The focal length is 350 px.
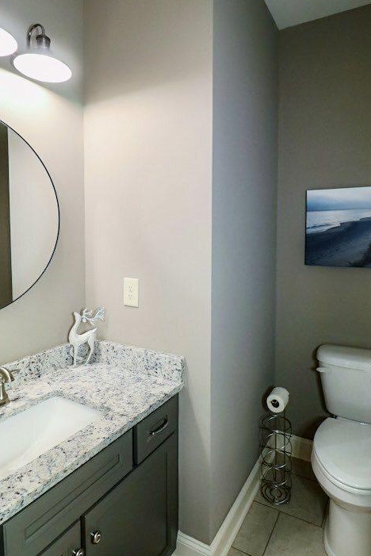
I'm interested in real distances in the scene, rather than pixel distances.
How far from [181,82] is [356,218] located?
49.8 inches

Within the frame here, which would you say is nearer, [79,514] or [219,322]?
[79,514]

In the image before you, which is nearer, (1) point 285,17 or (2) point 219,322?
(2) point 219,322

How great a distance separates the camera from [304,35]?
6.87 ft

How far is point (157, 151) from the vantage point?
147 centimetres

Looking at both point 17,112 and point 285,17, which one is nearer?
point 17,112

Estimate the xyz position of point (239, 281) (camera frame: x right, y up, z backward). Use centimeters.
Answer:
(26, -2, -169)

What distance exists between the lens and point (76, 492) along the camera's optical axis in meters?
1.01

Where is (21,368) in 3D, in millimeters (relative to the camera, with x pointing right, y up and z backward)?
(-671, -368, -1438)

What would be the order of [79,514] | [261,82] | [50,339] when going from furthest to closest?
1. [261,82]
2. [50,339]
3. [79,514]

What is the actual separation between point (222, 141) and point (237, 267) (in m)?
0.57

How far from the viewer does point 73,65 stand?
1.61 metres

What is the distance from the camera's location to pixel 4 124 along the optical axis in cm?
131

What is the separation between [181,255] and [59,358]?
743mm

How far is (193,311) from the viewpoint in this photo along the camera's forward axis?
1448 millimetres

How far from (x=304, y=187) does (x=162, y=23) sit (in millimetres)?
1236

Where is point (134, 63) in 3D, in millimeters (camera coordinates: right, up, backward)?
(-227, 952, -1506)

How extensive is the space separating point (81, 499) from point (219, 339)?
2.47 feet

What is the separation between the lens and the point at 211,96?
1336 mm

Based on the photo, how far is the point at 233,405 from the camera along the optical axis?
1689mm

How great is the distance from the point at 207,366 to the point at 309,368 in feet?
3.58

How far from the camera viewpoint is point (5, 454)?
1.21 m

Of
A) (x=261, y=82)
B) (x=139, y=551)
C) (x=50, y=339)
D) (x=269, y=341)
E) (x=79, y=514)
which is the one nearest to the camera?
(x=79, y=514)
